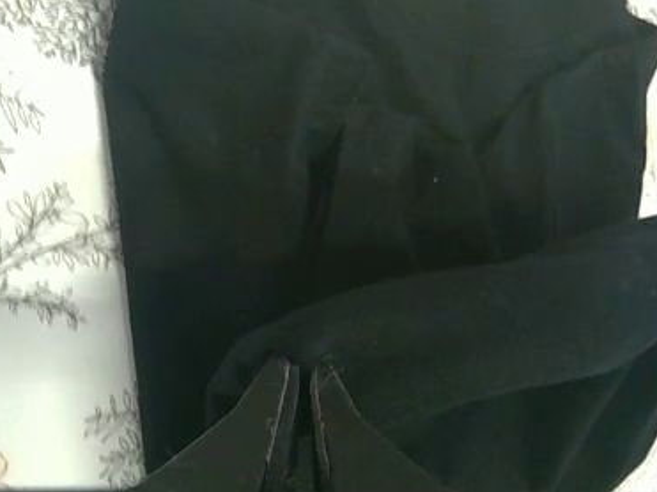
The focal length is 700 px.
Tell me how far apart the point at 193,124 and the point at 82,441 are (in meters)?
0.094

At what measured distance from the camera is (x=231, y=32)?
194mm

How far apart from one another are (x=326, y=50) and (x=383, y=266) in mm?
70

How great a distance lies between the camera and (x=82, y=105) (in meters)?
0.178

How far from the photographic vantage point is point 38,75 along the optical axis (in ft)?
0.557

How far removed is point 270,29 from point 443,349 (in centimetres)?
10.4

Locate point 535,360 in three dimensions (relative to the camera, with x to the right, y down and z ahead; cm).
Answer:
(5.4, 3.0, 18.1)

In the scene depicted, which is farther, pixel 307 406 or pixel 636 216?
pixel 636 216

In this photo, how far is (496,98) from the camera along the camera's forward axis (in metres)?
0.271

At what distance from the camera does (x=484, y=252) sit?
0.255m

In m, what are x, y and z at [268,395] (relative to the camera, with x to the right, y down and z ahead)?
(-0.010, 0.025, 0.113)

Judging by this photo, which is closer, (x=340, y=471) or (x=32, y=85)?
(x=340, y=471)

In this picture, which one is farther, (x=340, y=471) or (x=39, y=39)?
(x=39, y=39)

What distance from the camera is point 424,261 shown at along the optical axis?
0.786ft

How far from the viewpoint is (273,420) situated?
0.332 ft

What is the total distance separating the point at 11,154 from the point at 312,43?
0.304 feet

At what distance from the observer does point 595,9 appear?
0.313m

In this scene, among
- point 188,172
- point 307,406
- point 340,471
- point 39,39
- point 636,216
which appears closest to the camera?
point 340,471

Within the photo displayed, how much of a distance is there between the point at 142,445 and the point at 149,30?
11.7 centimetres

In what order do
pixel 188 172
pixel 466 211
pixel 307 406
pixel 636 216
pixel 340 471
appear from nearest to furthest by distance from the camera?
pixel 340 471 < pixel 307 406 < pixel 188 172 < pixel 466 211 < pixel 636 216

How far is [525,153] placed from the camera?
0.908ft

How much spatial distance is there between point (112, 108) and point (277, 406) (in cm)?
10.6

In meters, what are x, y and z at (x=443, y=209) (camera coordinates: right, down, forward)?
(0.040, -0.013, 0.248)
